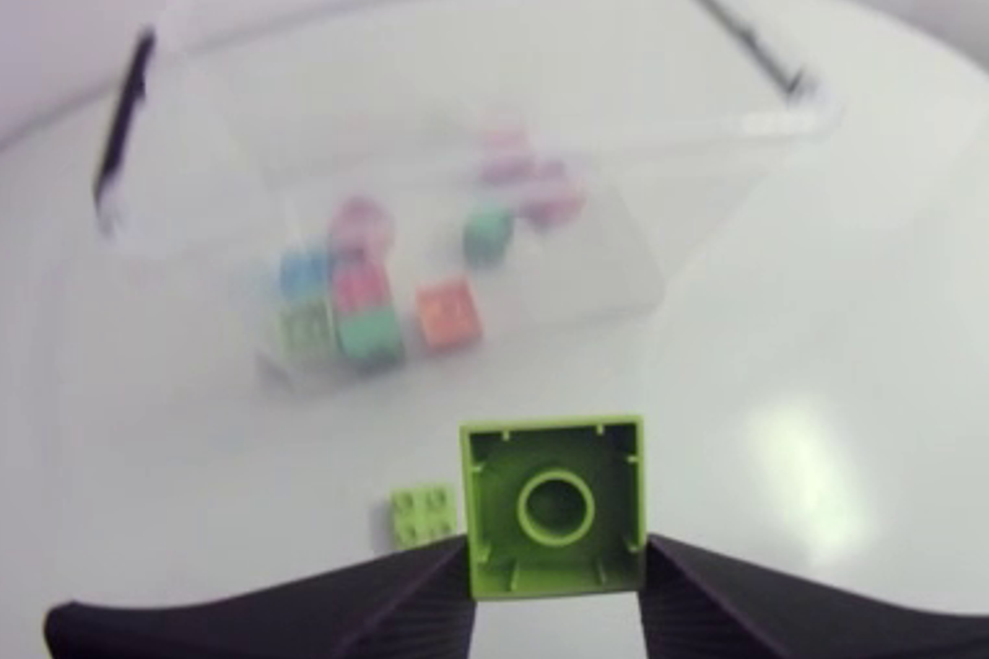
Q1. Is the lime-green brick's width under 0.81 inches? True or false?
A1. False

